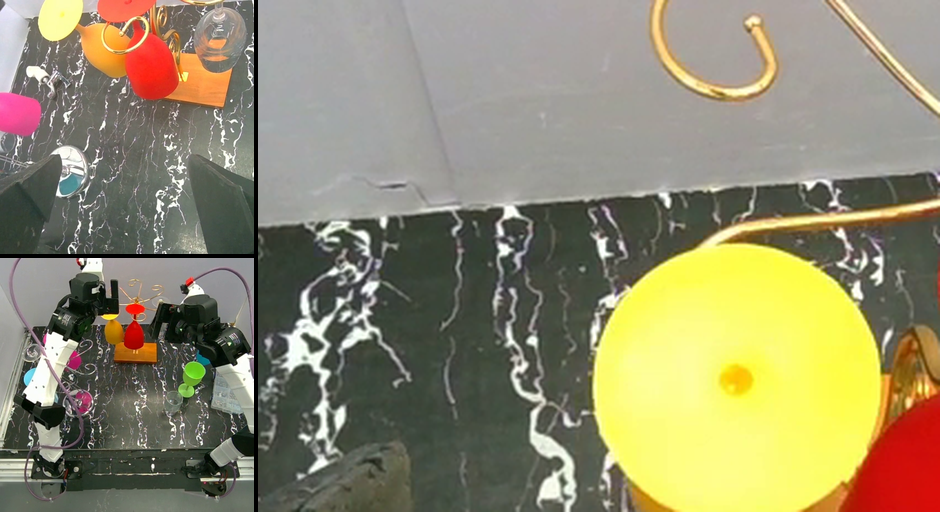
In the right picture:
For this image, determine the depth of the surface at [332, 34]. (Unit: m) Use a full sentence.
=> The surface at [332, 34] is at a depth of 0.531 m.
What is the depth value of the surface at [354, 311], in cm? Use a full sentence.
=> Relative to the camera, the surface at [354, 311] sits at a depth of 63.4 cm.
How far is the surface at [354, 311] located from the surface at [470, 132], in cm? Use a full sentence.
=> The surface at [354, 311] and the surface at [470, 132] are 13.8 cm apart.
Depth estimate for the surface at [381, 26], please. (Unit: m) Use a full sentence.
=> Measured from the camera, the surface at [381, 26] is 0.528 m away.
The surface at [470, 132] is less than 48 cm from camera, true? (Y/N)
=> N
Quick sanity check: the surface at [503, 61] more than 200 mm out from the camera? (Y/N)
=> Y
